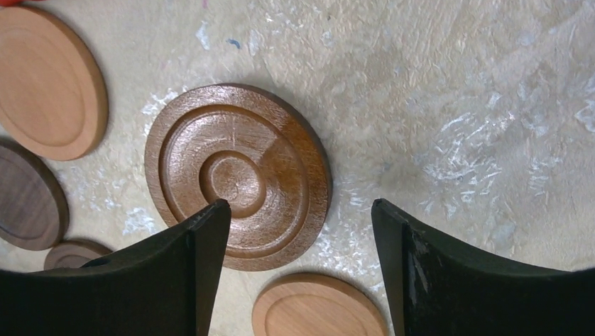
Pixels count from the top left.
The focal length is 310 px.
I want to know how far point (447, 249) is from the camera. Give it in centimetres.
8.3 cm.

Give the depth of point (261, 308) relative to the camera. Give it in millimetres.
202 mm.

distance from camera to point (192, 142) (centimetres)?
17.1 cm.

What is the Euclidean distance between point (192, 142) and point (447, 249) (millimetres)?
138 mm.

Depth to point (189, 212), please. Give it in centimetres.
18.5 cm.

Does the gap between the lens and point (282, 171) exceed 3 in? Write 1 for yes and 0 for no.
1

